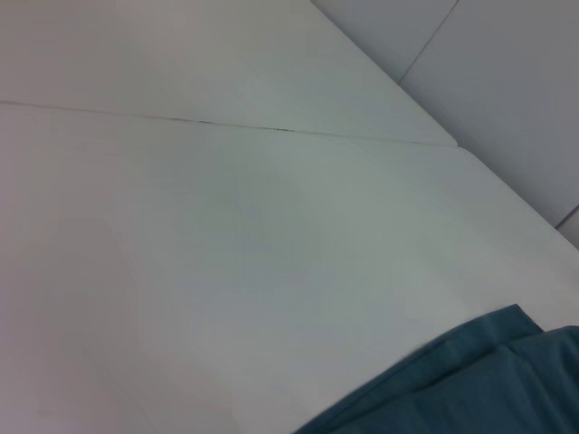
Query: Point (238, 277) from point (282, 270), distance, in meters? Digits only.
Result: 0.045
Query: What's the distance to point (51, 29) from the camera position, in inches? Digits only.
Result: 19.8
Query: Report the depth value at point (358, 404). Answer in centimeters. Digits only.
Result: 34.4
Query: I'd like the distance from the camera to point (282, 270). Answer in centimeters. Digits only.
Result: 41.3
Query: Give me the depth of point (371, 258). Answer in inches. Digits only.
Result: 19.7
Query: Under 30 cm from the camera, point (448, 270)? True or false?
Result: false
